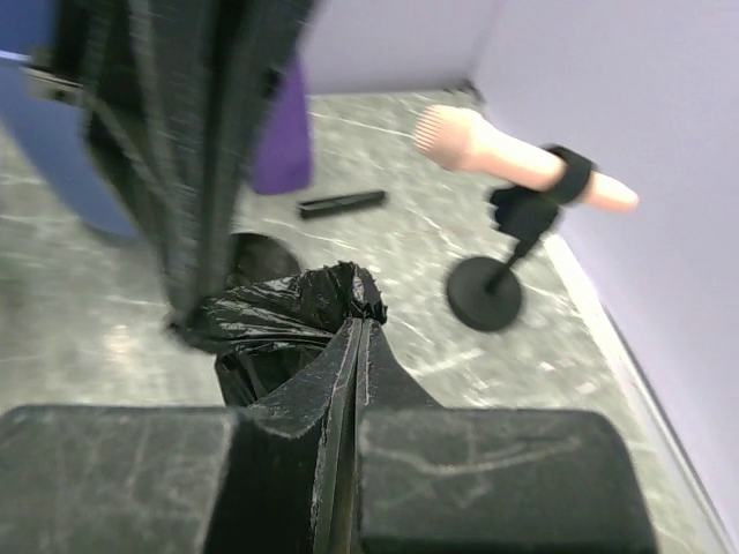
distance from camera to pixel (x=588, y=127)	62.7 cm
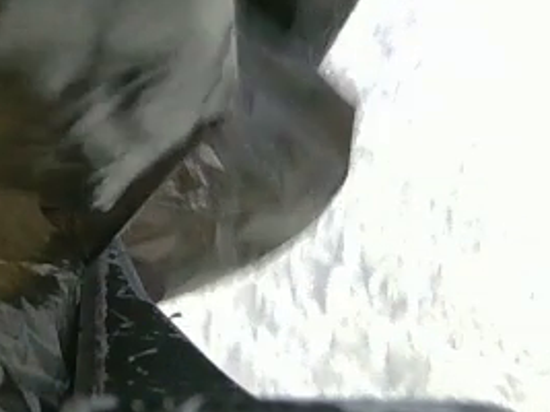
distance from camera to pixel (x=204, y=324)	43.7 cm
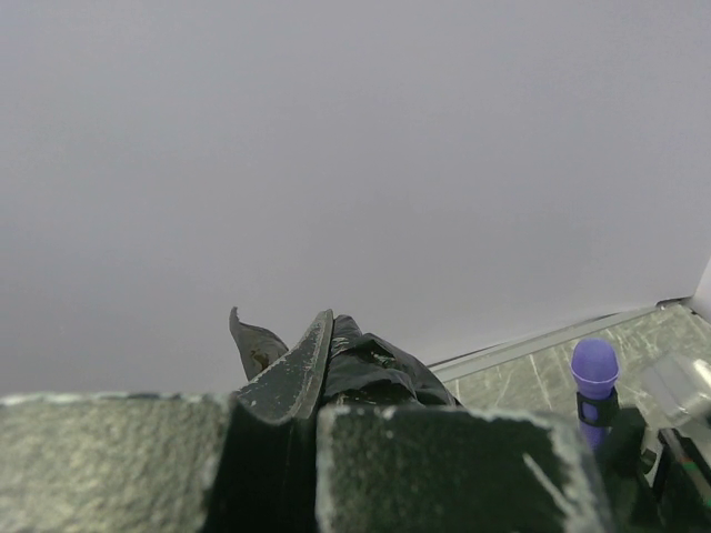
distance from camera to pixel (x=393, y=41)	46.3 cm
